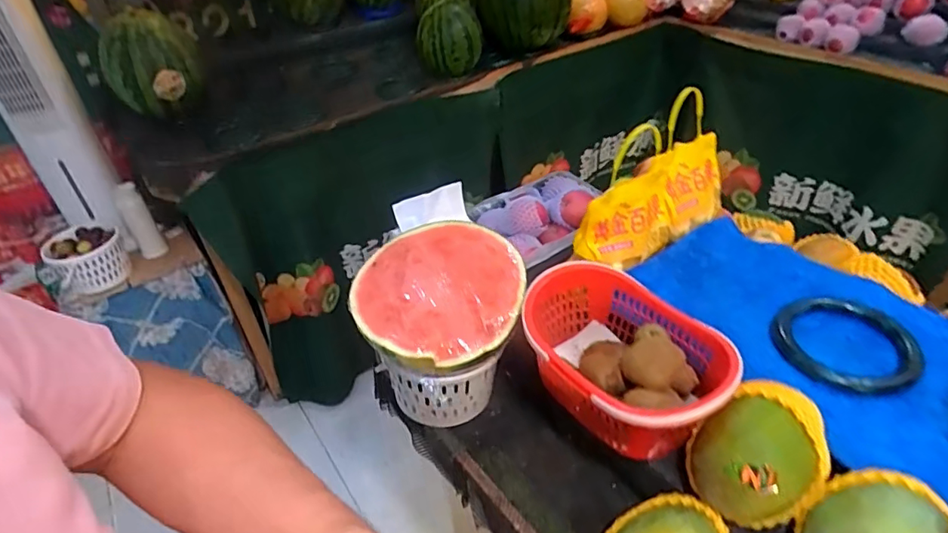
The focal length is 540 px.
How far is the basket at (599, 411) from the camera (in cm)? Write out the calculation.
Endpoints: (530, 283), (724, 406)
Actual size ≈ 29.2 cm
Size in the image = √((724 − 530)² + (406 − 283)²) = 230 px
Depth = focal length × actual size ÷ size in the image = 540 × 29.2 ÷ 230 = 68.6 cm
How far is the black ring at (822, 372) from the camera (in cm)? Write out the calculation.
Endpoints: (772, 320), (924, 370)
Actual size ≈ 19.5 cm
Size in the image = √((924 − 772)² + (370 − 320)²) = 160 px
Depth = focal length × actual size ÷ size in the image = 540 × 19.5 ÷ 160 = 65.8 cm
